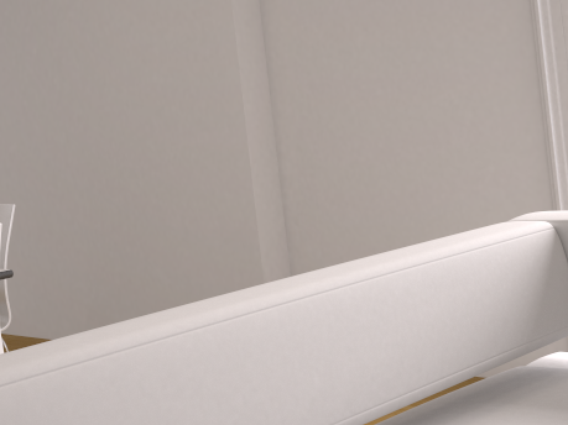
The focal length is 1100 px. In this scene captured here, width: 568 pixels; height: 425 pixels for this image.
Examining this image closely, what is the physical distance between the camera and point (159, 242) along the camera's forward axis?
559cm

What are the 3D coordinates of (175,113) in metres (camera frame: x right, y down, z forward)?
(-0.54, -0.49, 5.36)

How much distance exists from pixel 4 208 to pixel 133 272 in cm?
149

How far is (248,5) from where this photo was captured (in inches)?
199

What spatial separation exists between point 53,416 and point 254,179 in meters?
3.57

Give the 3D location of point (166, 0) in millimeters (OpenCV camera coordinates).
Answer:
(-575, -1038, 5291)

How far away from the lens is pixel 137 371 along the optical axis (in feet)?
5.42

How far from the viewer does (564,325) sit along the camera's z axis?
2.47 m

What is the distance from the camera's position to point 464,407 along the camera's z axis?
2304 millimetres

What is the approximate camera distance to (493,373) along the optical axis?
4530 millimetres

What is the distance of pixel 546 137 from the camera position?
4181mm

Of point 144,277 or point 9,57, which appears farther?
point 9,57

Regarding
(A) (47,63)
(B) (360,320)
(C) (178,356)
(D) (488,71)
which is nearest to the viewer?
(C) (178,356)

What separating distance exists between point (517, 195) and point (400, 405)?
7.90ft

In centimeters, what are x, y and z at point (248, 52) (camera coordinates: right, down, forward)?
(-17, -74, 506)

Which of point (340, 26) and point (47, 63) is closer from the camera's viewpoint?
point (340, 26)

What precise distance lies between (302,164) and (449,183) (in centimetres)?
81

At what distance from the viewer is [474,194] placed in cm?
446

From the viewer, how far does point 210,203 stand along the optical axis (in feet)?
17.3

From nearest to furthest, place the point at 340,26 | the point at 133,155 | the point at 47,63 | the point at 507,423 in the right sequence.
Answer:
the point at 507,423 < the point at 340,26 < the point at 133,155 < the point at 47,63

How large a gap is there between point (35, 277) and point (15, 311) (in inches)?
13.5

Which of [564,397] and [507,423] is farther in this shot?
[564,397]

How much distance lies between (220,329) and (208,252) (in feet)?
11.7
